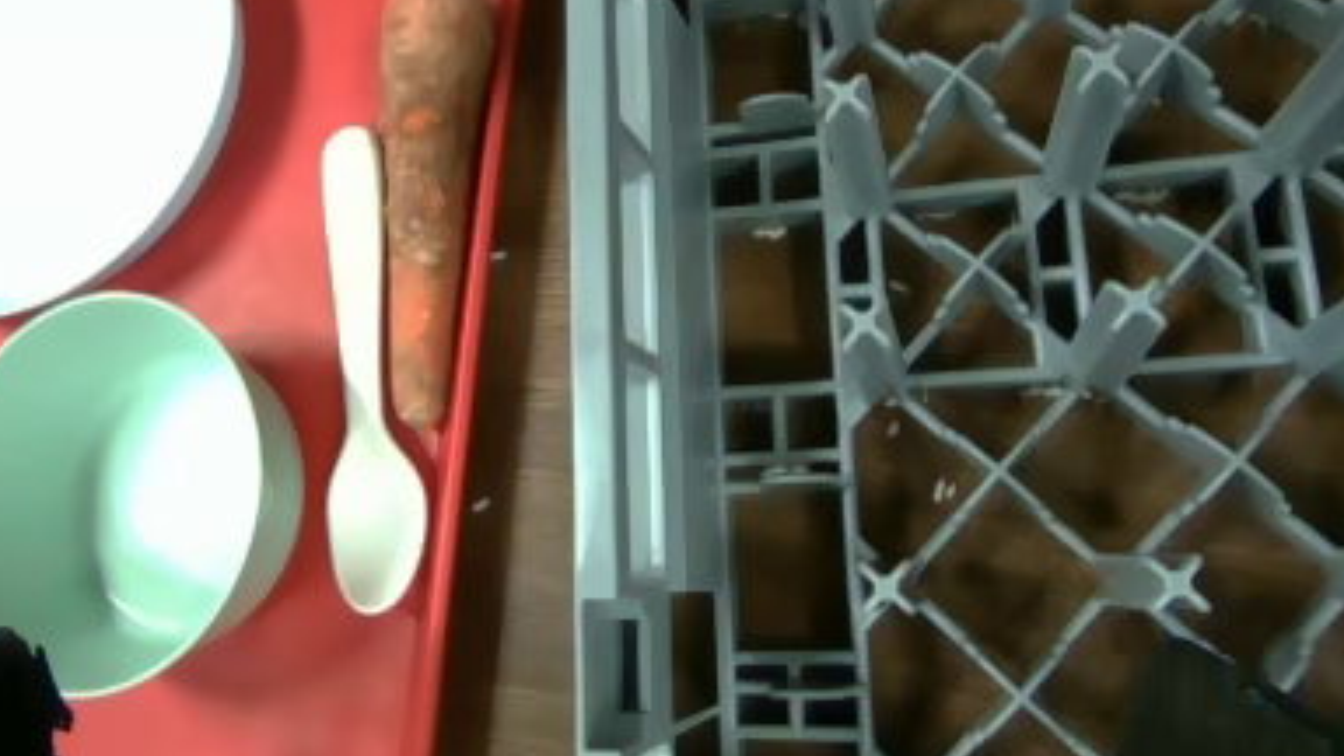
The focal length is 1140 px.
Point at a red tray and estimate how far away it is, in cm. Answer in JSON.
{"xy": [292, 712], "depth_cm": 35.0}
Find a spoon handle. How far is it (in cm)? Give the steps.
Pixel: (348, 159)
Edge pixels: (348, 127), (363, 421)
Span in pixels = √((363 - 348)² + (421 - 127)²) = 294 px
Physical span ≈ 9.9 cm
Distance = focal length × physical span / span in pixels = 1140 × 9.9 / 294 = 38.4 cm
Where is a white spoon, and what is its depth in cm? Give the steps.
Pixel: (376, 502)
Edge pixels: (369, 130), (379, 610)
Span in pixels = √((379 - 369)² + (610 - 130)²) = 480 px
Physical span ≈ 15.4 cm
Distance = focal length × physical span / span in pixels = 1140 × 15.4 / 480 = 36.6 cm
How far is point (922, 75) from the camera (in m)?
0.322
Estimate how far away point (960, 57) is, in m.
0.327
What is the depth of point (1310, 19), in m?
0.293
